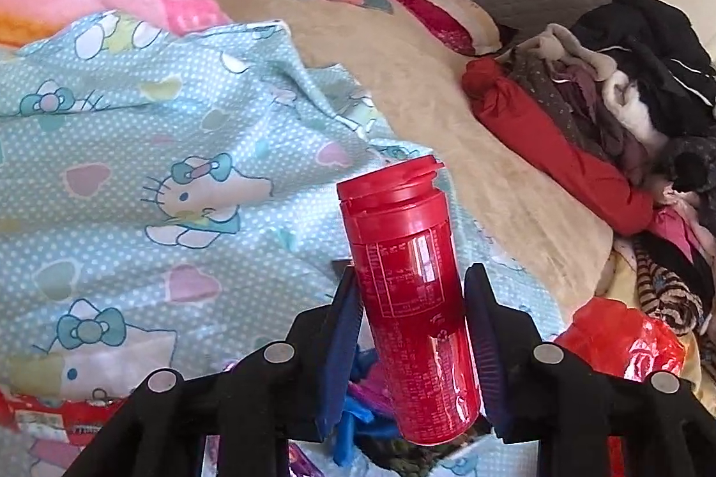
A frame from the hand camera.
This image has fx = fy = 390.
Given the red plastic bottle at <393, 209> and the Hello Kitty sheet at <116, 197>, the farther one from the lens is the Hello Kitty sheet.
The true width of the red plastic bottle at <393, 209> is 28 mm.
